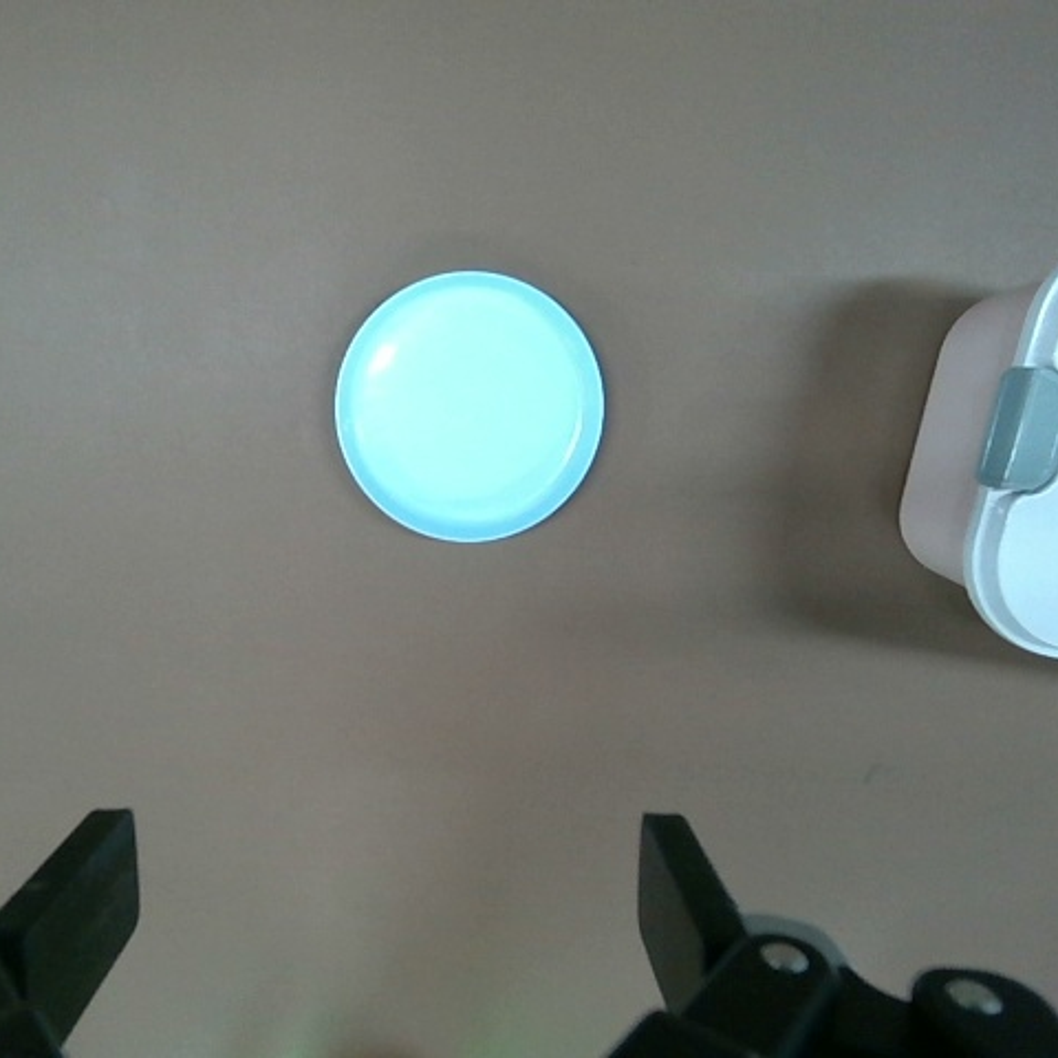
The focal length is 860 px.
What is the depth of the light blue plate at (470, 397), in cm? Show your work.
Physical size: about 18.6 cm
Opposite edges: (469, 272), (469, 541)
Size in the image = 541 - 272 = 269 px
Depth = focal length * physical size / size in the image = 860 * 18.6 / 269 = 59.5 cm
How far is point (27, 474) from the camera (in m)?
0.628
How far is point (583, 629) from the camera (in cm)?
63.6
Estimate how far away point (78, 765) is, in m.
0.666
